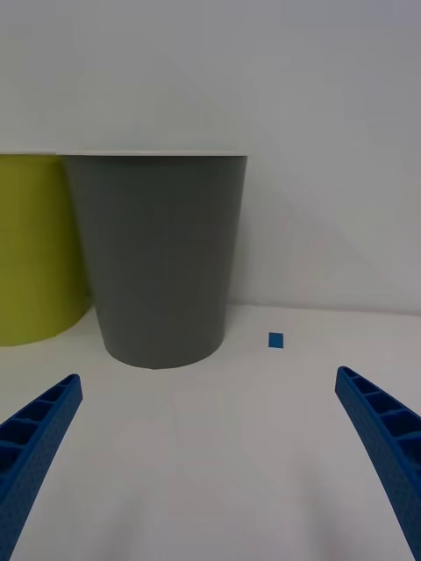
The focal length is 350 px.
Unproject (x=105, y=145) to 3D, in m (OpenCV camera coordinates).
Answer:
(-0.147, -0.200, 0.498)

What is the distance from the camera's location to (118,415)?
1.047ft

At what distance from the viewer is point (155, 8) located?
0.425 meters

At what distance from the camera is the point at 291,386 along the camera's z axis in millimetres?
362

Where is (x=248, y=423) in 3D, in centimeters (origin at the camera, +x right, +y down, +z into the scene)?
(3.8, 12.7, 31.1)

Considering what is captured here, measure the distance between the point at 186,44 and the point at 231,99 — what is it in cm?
8.8

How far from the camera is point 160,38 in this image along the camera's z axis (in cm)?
43.6

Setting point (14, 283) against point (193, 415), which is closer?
point (193, 415)

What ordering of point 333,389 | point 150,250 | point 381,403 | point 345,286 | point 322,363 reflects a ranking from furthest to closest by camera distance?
point 345,286
point 322,363
point 333,389
point 150,250
point 381,403

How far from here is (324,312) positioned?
0.532 meters

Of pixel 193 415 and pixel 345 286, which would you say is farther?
pixel 345 286

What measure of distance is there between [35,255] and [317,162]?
0.380 meters

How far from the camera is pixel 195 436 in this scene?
0.970ft

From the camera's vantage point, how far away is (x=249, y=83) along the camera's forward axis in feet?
1.448

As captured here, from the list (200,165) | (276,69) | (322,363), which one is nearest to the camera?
(200,165)

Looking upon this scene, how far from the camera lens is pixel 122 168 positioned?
11.47 inches

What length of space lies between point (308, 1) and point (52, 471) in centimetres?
55.0

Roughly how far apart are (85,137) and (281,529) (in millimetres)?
514

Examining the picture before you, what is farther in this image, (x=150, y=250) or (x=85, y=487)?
(x=150, y=250)

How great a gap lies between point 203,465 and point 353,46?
0.486 metres

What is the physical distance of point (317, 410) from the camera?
1.072 feet

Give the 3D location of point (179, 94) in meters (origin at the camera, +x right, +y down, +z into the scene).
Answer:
(-0.037, -0.253, 0.458)

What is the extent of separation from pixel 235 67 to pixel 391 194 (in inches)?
10.55
